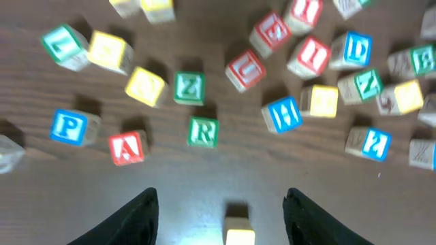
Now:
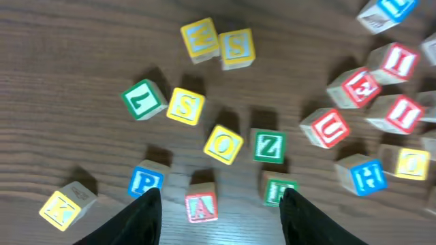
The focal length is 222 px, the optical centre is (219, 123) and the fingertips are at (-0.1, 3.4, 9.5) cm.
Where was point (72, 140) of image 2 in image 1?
out of view
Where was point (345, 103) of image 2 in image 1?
[262, 48]
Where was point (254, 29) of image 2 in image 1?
out of view
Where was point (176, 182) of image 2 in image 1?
[108, 132]
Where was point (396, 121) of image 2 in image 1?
[308, 62]
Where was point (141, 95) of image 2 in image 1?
[61, 39]
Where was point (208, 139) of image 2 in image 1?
[130, 80]
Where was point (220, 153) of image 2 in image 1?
[143, 95]
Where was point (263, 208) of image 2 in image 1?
[194, 155]
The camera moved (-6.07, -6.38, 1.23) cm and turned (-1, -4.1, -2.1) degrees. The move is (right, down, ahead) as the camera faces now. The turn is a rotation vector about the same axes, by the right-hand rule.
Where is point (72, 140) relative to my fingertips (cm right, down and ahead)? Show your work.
In image 1: out of view, so can't triangulate
Depth ~ 23.9 cm
Right of the camera ~ -16.0 cm
Down from the camera ~ 1.9 cm
Offset = (right, down, depth) - fingertips = (-16.0, 1.9, 23.9) - (-0.1, 3.4, 9.5) = (-15.9, -1.5, 14.4) cm
Between the fingers? no
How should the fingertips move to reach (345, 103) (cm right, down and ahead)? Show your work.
In image 1: (262, 48)
Lens distortion: small
Without the rotation = (262, 48) rotated by (1, 4.1, 2.1) degrees = (282, 44)
Disparity in x = 282 - 345 = -63 px
Pixels from centre = 282 - 219 = 63 px
Depth = (focal length * move right - pixels from centre * move ahead) / disparity = (222 * (-6.07) - 63 * 1.23) / (-63) = (-1347.54 - 77.49) / (-63) = -1425.03 / (-63) = 22.6 cm
Right of the camera = (x - centre x) * depth / focal length = (345 - 219) * 22.6 / 222 = 12.8 cm
Down from the camera = (y - centre y) * depth / focal length = (103 - 123) * 22.6 / 222 = -2.0 cm
Offset = (right, down, depth) - fingertips = (12.8, -2.0, 22.6) - (-0.1, 3.4, 9.5) = (12.9, -5.4, 13.1) cm
Between the fingers? no
